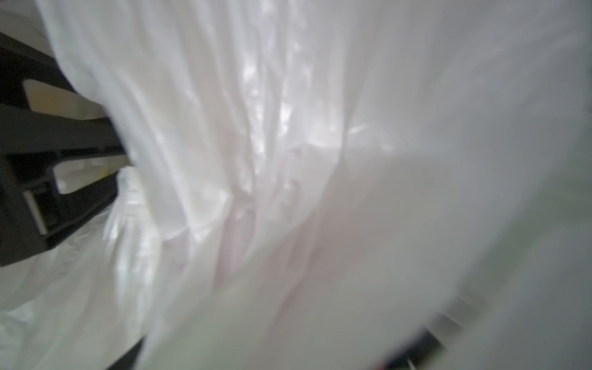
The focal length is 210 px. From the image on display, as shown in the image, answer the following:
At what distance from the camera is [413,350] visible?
0.067m

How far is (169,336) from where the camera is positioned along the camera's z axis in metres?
0.073

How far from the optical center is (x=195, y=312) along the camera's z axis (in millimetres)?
89

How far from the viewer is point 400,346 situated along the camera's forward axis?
79 mm

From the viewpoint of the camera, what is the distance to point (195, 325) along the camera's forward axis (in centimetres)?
8.7

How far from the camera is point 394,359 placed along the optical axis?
0.256 feet
